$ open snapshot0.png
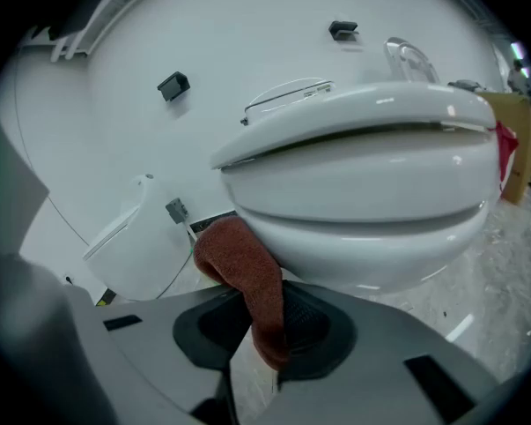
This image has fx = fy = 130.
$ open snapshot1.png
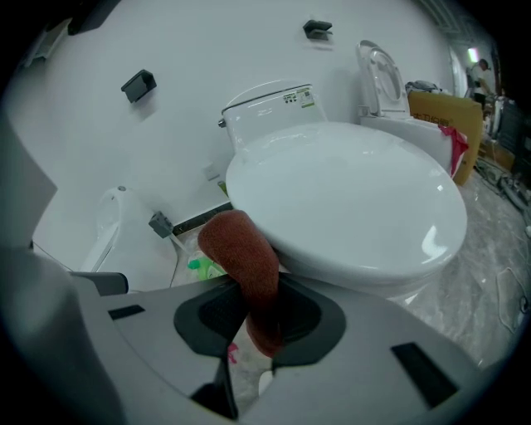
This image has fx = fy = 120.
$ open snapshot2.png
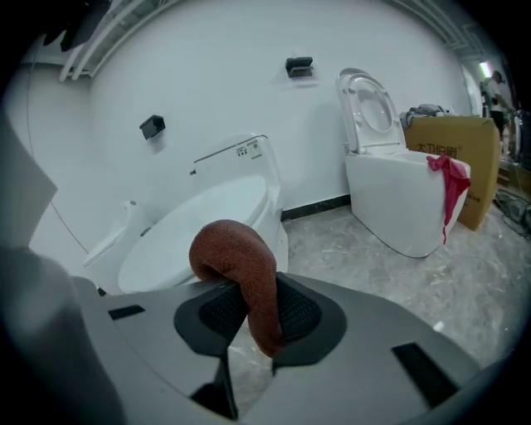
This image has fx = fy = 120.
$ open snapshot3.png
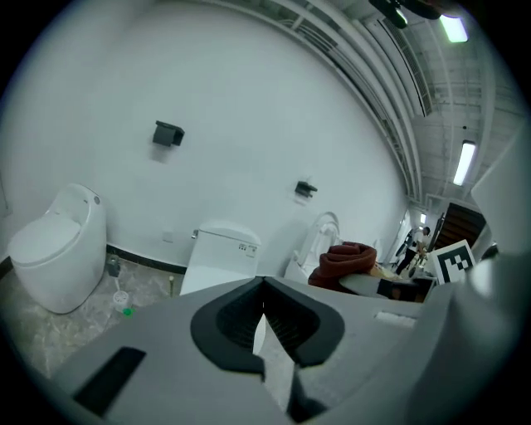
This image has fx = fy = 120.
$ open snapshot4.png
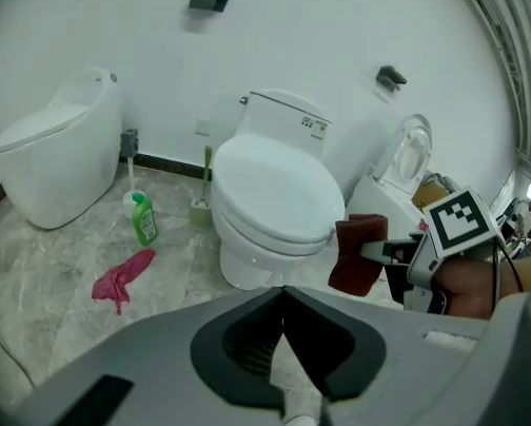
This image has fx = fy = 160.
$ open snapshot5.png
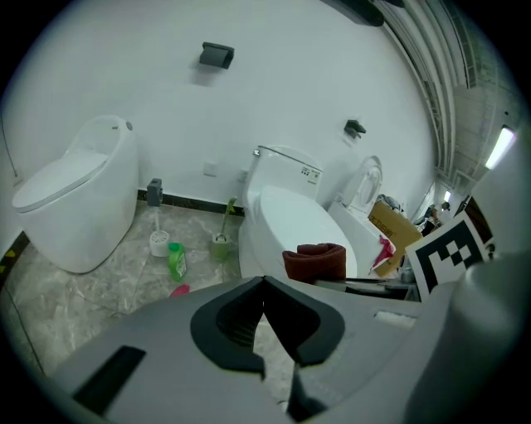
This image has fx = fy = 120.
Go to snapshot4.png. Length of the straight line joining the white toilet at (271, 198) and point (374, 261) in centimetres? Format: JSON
{"answer_cm": 20.2}
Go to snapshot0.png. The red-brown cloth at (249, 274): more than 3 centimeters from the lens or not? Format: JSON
{"answer": true}
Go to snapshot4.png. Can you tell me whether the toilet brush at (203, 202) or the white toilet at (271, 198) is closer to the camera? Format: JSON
{"answer": "white toilet"}
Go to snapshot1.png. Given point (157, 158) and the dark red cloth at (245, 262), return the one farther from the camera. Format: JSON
{"answer": "point (157, 158)"}
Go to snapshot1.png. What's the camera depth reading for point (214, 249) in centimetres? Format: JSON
{"answer_cm": 8.1}
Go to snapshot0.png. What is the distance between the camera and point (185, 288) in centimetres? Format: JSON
{"answer_cm": 56.3}
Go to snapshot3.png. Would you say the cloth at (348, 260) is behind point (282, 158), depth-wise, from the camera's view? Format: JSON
{"answer": false}
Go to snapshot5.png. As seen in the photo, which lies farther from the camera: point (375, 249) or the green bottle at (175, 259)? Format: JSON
{"answer": "point (375, 249)"}
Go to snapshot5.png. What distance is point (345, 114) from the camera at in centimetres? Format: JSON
{"answer_cm": 75.7}
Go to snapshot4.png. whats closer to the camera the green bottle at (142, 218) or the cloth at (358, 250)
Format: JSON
{"answer": "cloth"}
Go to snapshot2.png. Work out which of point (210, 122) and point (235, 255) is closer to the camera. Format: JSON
{"answer": "point (235, 255)"}
